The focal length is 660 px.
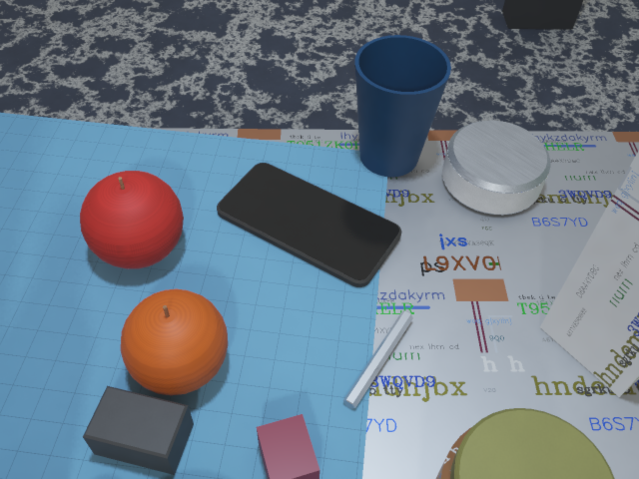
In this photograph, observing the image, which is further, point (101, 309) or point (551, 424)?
point (101, 309)

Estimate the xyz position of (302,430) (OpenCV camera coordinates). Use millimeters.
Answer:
(-11, 115, 394)

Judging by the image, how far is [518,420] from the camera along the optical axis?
318mm

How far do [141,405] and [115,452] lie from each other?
1.24 inches

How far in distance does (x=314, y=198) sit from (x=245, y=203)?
0.06m

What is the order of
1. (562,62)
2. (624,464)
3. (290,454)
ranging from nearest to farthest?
(290,454) < (624,464) < (562,62)

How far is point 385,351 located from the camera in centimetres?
45.2

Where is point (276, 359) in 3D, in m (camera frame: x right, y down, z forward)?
(-0.030, 0.084, 0.456)

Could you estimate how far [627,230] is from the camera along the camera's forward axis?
0.37 m

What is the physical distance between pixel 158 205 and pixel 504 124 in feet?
0.99

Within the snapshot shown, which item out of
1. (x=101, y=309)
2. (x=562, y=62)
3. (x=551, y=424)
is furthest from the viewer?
(x=562, y=62)

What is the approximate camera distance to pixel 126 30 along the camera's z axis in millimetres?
1833

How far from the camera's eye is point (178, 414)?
0.40 metres

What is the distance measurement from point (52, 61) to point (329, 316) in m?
1.54

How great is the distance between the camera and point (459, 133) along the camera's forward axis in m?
0.56

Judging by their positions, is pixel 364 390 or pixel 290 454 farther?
pixel 364 390

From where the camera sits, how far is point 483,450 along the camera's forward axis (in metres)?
0.31

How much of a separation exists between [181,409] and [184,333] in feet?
0.15

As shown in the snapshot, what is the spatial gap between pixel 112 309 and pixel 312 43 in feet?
4.83

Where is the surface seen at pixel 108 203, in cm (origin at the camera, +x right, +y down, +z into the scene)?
(-14.6, -2.5, 45.4)

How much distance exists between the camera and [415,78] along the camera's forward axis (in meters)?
0.55

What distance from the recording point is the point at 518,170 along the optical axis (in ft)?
1.74
